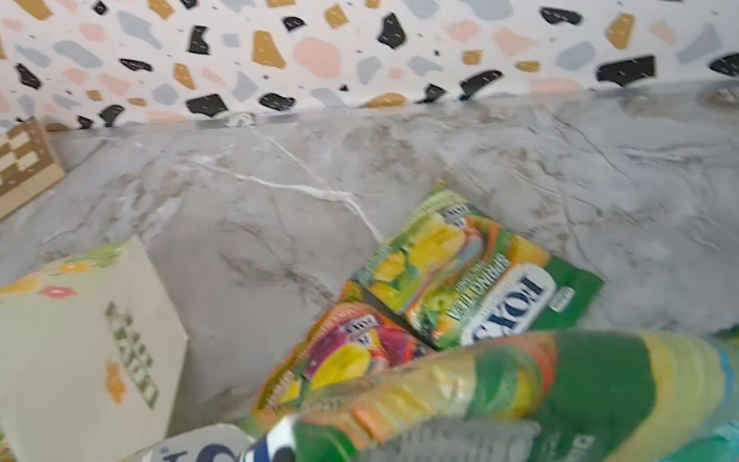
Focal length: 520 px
Operator: Say the depth of pixel <600, 237>. (Unit: cm) Reply in plain English.
Robot: It's 48.8cm away.
Operator: How far does the camera sit from pixel <310, 142>? (Unit: cm) Reply in plain English.
Robot: It's about 60.3cm away.
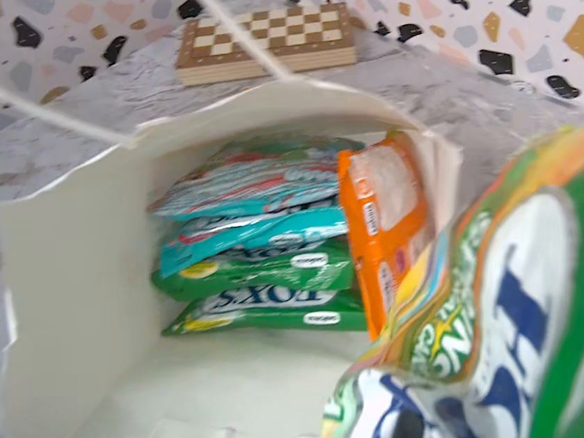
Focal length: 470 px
Operator: Say the depth of pixel <346, 245>. (Unit: cm) Reply in plain English.
Robot: It's 31.7cm away.
Operator: How far does the camera sit from pixel <353, 184>? (Unit: cm) Reply in plain English.
Robot: It's about 26.4cm away.
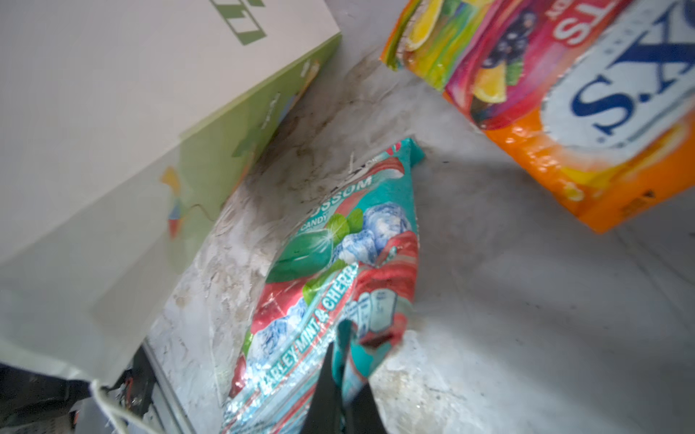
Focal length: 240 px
Operator: Say the depth of pixel <239, 198>. (Unit: cm) Reply in plain English.
Robot: It's 29.4cm away.
Operator: How far does the camera sit from pixel <439, 17>? (Unit: cm) Reply in plain English.
Robot: It's about 13.0cm away.
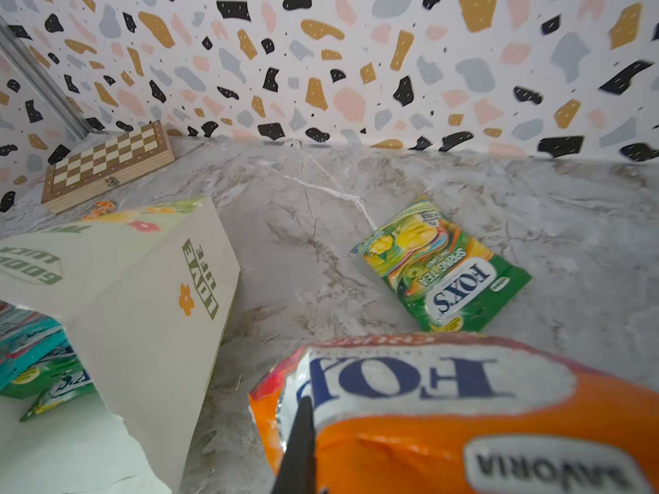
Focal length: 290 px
Operator: Say the depth of the green packet at <440, 267>. (Unit: cm) Reply in plain English.
Robot: It's 33.4cm away.
Operator: How far does the camera sit from pixel <117, 23>? (Unit: cm) Reply in plain English.
Robot: It's about 48.8cm away.
